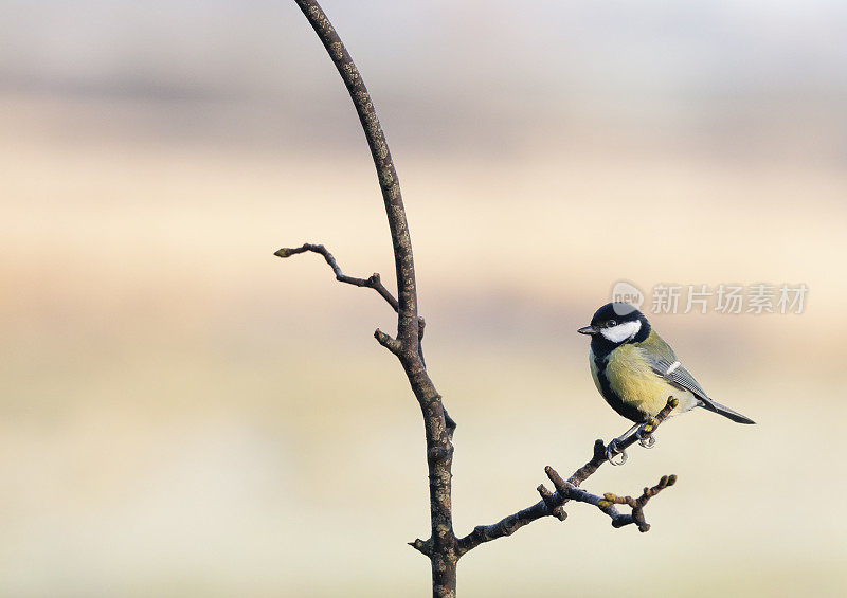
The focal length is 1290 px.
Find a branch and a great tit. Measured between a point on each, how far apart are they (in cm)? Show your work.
Branch: at (578, 494), depth ≈ 69.8 cm
Great tit: at (641, 368), depth ≈ 92.8 cm
Offset across the image ≈ 9.1 cm
Depth offset = 92.8 - 69.8 = 23.0 cm
Straight-line distance = sqrt(offset across the image^2 + depth offset^2) = sqrt(9.1^2 + 23.0^2) = 24.7 cm
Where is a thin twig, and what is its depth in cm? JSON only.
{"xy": [339, 273], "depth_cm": 74.3}
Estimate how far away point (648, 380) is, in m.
0.923
